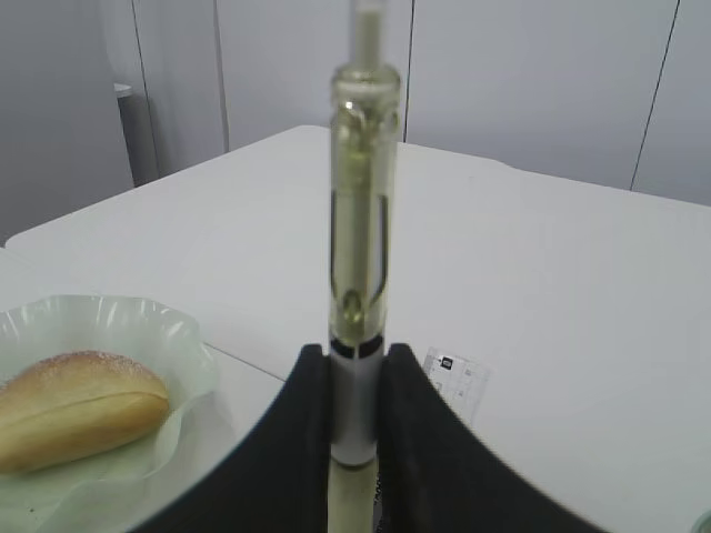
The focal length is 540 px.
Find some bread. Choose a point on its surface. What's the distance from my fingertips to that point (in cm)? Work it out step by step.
Where the fingertips would meet: at (352, 360), depth ≈ 12.1 cm
Bread: at (80, 404), depth ≈ 33.9 cm
Ahead = object depth − fingertip depth = 33.9 − 12.1 = 21.8 cm
Right of the fingertips ≈ -16.9 cm
Down from the fingertips ≈ 7.3 cm
Straight-line distance = √(ahead² + right² + down²) = √(21.8² + (-16.9)² + 7.3²) = 28.5 cm
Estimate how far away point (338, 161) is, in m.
0.089
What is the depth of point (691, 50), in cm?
78.7
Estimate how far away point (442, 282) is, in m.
0.571
